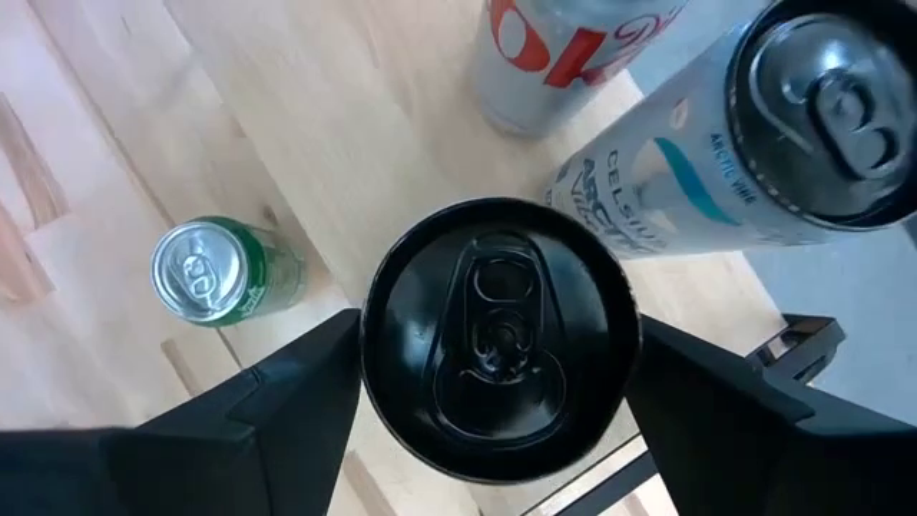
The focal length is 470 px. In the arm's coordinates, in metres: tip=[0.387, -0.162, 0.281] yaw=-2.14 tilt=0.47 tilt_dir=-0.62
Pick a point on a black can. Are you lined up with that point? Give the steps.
Black can: at (493, 337)
Spot straight below the gripper: (499, 332)
Offset right in the picture: about -0.003 m
Offset up in the picture: about 0.001 m
Picture right, in the arm's axes = (cos(yaw), sin(yaw)) = (cos(-2.14), sin(-2.14)) = (-0.539, -0.842)
Picture up, in the arm's axes = (-sin(yaw), cos(yaw)) = (0.842, -0.539)
Move = offset right * picture right + offset up * picture up = -0.003 * (-0.539, -0.842) + 0.001 * (0.842, -0.539) = (0.002, 0.002) m
Target = tip + move = (0.387, -0.162) + (0.002, 0.002) = (0.389, -0.160) m
Distance to move = sqrt(0.002^2 + 0.002^2) = 0.003 m
Lined up (within 0.02 m)? 0.003 < 0.02, so yes
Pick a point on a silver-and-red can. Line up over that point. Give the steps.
Silver-and-red can: at (565, 58)
Spot straight below the gripper: (499, 332)
Offset right in the picture: about 0.029 m
Offset up in the picture: about 0.091 m
Picture right, in the arm's axes = (cos(yaw), sin(yaw)) = (cos(-2.14), sin(-2.14)) = (-0.539, -0.842)
Picture up, in the arm's axes = (-sin(yaw), cos(yaw)) = (0.842, -0.539)
Move = offset right * picture right + offset up * picture up = 0.029 * (-0.539, -0.842) + 0.091 * (0.842, -0.539) = (0.061, -0.073) m
Target = tip + move = (0.387, -0.162) + (0.061, -0.073) = (0.448, -0.235) m
Distance to move = sqrt(0.061^2 + (-0.073)^2) = 0.095 m
Already lined up (within 0.02 m)? 0.095 >= 0.02, so no
